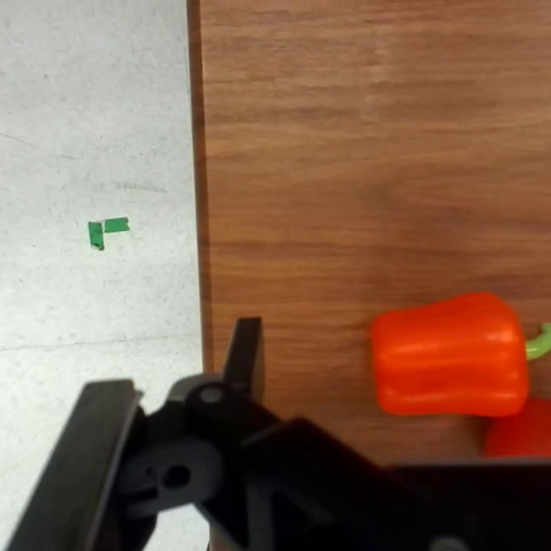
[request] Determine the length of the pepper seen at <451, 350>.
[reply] 67 millimetres.
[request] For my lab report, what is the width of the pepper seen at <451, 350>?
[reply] 45 millimetres.
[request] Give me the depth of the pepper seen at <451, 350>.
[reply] 206 millimetres.
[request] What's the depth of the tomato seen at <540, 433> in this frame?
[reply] 221 millimetres.
